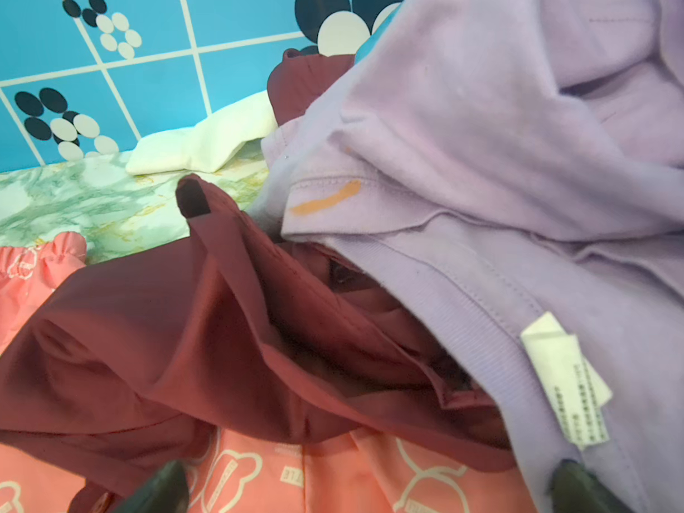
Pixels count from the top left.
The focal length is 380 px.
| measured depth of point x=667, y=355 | 0.09 meters |
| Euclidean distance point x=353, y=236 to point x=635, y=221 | 0.09 meters |
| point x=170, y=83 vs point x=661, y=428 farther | Point x=170, y=83 |
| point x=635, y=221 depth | 0.10 meters |
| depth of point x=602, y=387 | 0.09 meters |
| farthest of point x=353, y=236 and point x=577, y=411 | Point x=353, y=236 |
